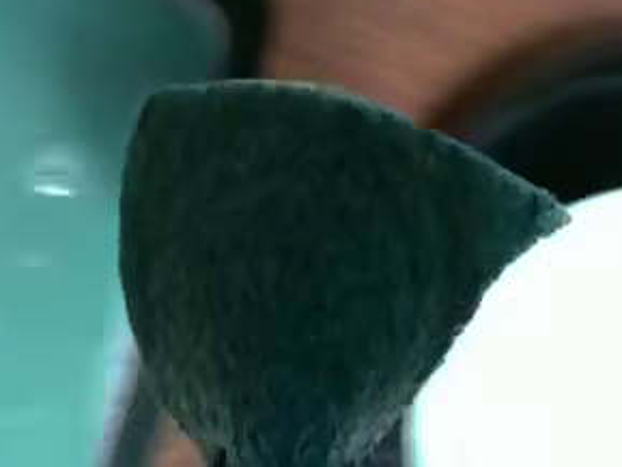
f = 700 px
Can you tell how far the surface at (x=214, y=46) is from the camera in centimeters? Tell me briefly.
Roughly 25.3 centimetres.
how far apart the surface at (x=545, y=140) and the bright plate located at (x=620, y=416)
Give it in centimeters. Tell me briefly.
Close to 12.5 centimetres.
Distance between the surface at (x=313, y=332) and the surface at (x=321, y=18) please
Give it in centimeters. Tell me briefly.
Close to 21.6 centimetres.
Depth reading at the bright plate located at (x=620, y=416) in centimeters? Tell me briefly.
I'd say 31.0 centimetres.
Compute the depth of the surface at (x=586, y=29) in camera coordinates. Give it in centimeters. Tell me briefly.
32.5 centimetres from the camera.
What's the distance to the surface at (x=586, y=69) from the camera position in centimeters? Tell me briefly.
The depth is 32.1 centimetres.
